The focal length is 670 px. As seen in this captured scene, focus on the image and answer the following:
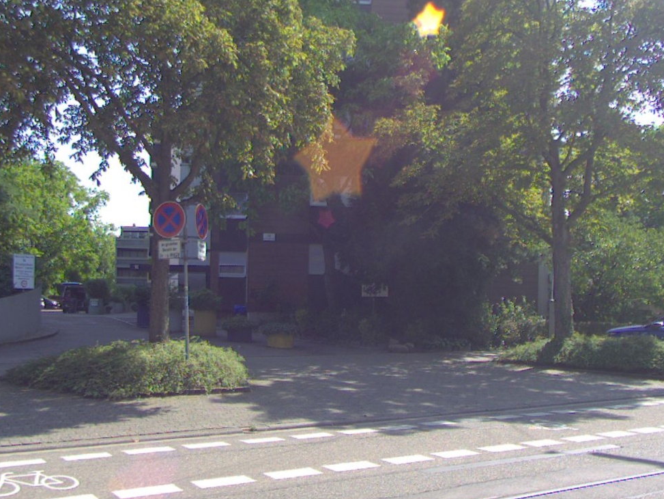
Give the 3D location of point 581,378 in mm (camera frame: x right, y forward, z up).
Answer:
(5333, 14830, -2683)

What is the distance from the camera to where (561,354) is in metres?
17.4

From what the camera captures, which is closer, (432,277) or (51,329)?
(432,277)

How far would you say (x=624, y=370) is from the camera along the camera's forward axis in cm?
1643

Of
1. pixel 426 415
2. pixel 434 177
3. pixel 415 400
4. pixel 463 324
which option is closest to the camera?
pixel 426 415

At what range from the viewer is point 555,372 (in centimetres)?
1581

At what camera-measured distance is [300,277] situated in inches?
1114

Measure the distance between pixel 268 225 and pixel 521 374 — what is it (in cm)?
1522

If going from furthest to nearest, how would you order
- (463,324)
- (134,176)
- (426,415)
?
(463,324) → (134,176) → (426,415)

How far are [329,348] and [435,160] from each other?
5.99m

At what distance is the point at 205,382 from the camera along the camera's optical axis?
11.0m

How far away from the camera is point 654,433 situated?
8.53 m

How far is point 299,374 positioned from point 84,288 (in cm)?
3235

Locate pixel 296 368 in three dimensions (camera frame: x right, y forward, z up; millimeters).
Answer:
(-796, 14681, -2524)

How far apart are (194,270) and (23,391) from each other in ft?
113

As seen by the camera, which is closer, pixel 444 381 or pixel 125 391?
pixel 125 391

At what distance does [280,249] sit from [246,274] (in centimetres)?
176

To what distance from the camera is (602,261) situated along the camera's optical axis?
2596cm

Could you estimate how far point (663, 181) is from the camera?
17048 mm

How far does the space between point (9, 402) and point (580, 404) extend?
29.1 ft

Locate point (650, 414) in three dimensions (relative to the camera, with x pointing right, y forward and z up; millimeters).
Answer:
(4571, 10029, -2304)

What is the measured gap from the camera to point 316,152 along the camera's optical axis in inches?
474

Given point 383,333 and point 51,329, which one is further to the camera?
point 51,329
